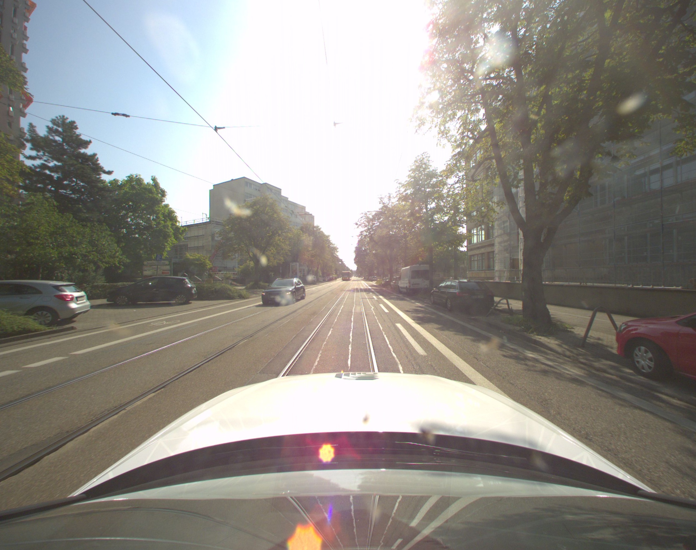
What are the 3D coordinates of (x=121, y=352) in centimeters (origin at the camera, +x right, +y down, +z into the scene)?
(-467, 158, 526)

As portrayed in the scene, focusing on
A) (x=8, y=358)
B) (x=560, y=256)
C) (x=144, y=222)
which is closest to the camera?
(x=8, y=358)

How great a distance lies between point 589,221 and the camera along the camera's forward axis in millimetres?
20293

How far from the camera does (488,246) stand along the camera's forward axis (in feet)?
119

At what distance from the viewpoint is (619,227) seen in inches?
648

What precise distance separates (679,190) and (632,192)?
180 cm

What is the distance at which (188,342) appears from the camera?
20.0 feet

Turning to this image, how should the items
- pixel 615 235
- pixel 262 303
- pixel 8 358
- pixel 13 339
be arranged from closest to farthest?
pixel 8 358 → pixel 13 339 → pixel 262 303 → pixel 615 235

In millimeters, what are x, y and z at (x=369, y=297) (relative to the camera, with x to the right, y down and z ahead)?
(1234, 1693, 18765)

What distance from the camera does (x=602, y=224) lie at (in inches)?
759

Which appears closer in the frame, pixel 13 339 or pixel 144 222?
pixel 13 339

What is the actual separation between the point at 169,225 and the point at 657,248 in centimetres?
4181

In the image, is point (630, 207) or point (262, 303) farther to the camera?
point (630, 207)

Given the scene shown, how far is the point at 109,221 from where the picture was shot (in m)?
26.7

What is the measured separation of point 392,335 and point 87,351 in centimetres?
662

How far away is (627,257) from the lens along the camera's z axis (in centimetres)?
1745

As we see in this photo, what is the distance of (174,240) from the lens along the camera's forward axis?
30.8m

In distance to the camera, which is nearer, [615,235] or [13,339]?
[13,339]

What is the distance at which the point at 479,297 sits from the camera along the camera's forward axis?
1103 centimetres

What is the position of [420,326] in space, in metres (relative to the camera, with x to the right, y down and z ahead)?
(1.98, 1.55, 7.65)

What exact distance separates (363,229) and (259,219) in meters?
15.4

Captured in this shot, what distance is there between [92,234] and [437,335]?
19.7 meters

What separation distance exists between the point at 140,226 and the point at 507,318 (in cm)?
3380
